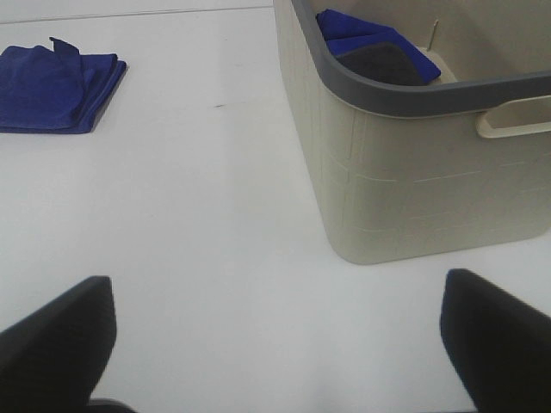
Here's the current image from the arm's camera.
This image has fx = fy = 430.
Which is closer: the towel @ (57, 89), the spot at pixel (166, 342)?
It looks like the spot at pixel (166, 342) is nearer.
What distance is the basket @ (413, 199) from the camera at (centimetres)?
It's roughly 31.4 cm from the lens.
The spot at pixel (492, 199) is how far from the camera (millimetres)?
It's roughly 331 mm from the lens.
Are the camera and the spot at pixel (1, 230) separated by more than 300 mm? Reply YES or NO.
YES
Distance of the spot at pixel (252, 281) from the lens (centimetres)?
Depth: 39.3 cm.
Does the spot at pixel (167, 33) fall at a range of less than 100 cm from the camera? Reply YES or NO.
YES
